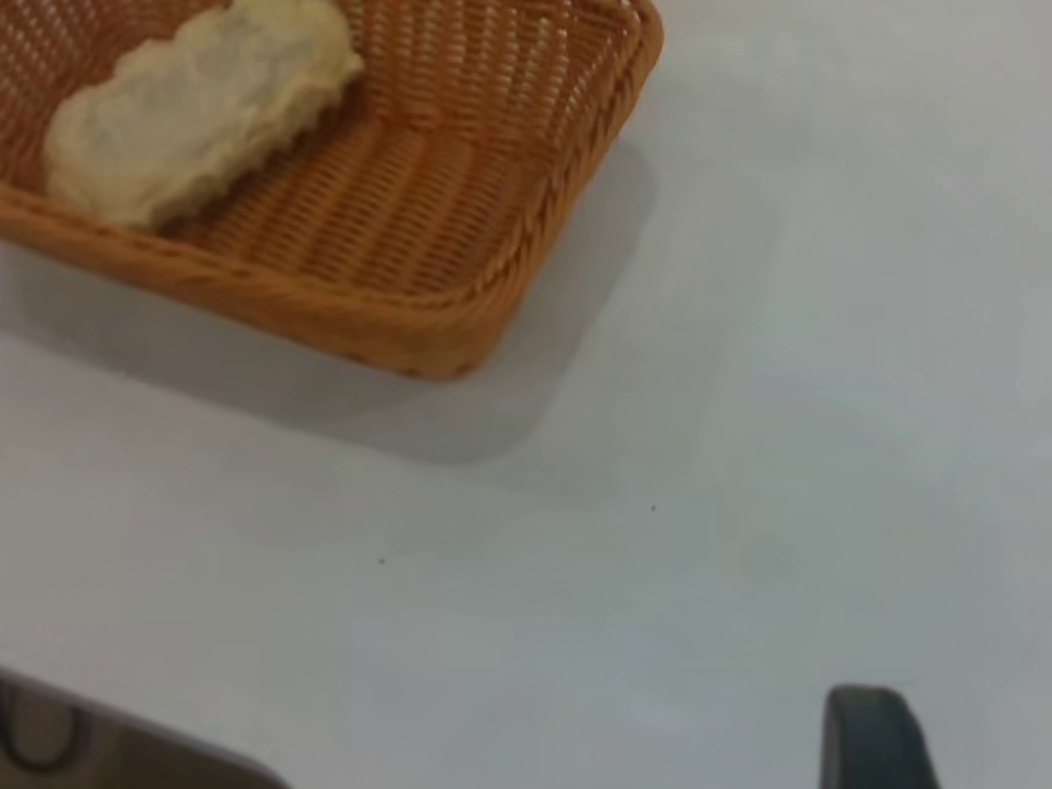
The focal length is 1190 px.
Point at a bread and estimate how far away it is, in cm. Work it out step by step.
Pixel: (198, 104)
Edge pixels: (149, 40), (246, 173)
Span in pixels = √((246 - 149)² + (173 - 40)²) = 165 px
Real span ≈ 6.5 cm
Distance from the camera = focal length · real span / span in pixels = 1190 · 6.5 / 165 = 46.9 cm
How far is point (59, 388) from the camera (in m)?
0.485
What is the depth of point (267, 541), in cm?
45.6
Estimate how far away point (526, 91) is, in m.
0.529
